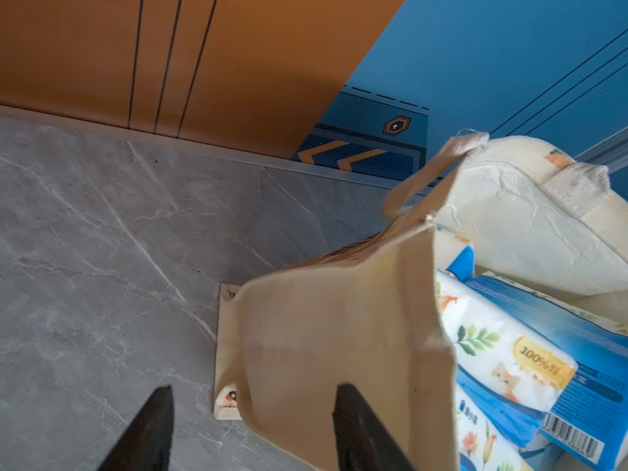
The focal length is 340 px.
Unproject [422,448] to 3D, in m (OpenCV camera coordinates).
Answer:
(0.050, 0.095, 0.183)

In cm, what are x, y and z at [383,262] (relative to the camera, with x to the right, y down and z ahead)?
(4.1, 1.5, 22.5)

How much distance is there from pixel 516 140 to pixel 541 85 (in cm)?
30.0

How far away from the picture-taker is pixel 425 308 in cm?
19.5

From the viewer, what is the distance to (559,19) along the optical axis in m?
0.448

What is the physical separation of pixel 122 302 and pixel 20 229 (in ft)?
0.447

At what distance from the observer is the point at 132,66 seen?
38.7cm

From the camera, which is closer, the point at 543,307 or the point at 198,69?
the point at 543,307

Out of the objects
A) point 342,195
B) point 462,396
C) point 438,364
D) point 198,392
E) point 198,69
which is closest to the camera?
point 438,364

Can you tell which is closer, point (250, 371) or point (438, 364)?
point (438, 364)

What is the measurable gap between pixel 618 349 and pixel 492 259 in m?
0.118

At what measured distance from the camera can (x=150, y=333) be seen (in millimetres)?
372

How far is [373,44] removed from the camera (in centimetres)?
43.2

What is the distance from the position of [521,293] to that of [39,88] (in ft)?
1.958

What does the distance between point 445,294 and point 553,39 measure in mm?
403

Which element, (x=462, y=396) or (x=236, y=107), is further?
(x=236, y=107)

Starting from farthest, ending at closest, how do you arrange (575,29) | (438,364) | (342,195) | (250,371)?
(342,195) > (575,29) > (250,371) > (438,364)

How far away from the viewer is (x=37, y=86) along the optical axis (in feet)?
1.250

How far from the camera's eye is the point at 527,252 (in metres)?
0.387

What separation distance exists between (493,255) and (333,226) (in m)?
0.239

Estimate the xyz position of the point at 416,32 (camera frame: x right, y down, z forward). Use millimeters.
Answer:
(120, -231, 425)

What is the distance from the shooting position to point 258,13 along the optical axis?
365 mm

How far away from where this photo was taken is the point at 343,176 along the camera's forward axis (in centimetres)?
64.4
